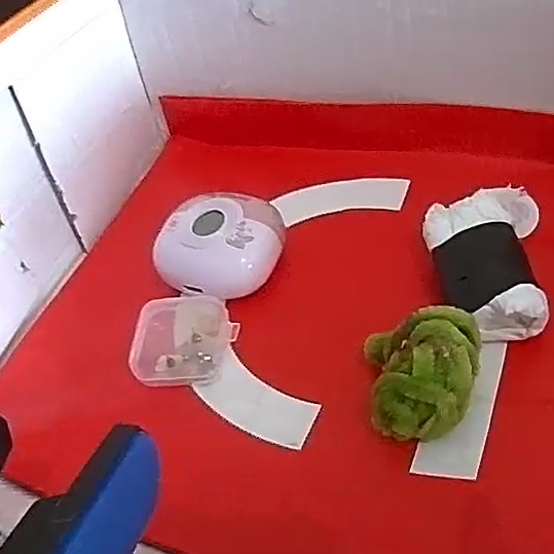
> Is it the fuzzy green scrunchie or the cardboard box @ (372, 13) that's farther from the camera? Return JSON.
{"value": "cardboard box"}
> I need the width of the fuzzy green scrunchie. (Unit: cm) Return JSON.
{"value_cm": 3.0}
